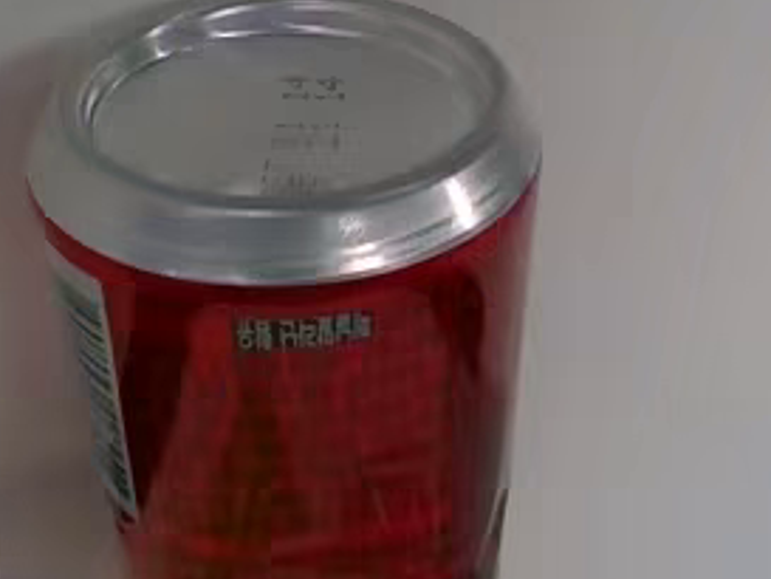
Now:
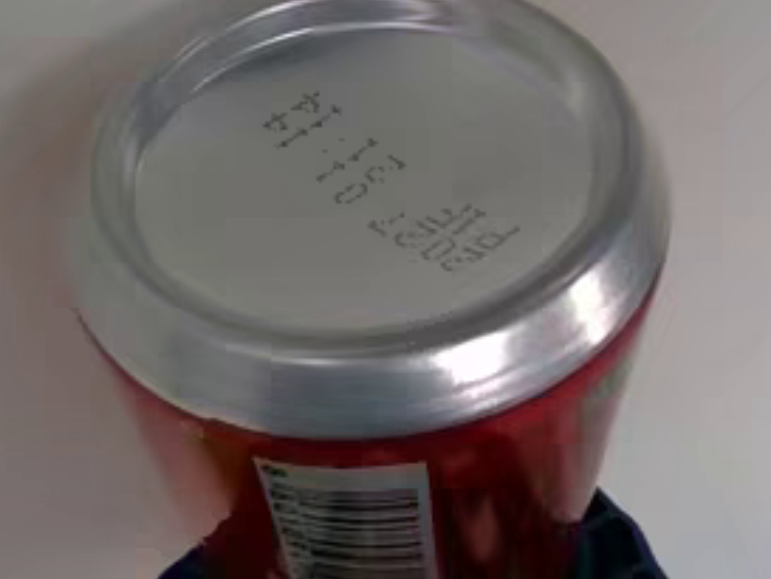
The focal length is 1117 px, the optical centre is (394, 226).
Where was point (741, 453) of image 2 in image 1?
out of view
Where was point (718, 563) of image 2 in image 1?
out of view
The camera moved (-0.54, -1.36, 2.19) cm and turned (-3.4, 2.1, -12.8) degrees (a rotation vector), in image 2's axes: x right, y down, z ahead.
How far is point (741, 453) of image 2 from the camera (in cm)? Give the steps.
Same point in image 1: out of view, so can't triangulate
Depth ~ 24.9 cm
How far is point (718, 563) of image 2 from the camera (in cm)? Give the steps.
Same point in image 1: out of view, so can't triangulate
Depth ~ 29.2 cm
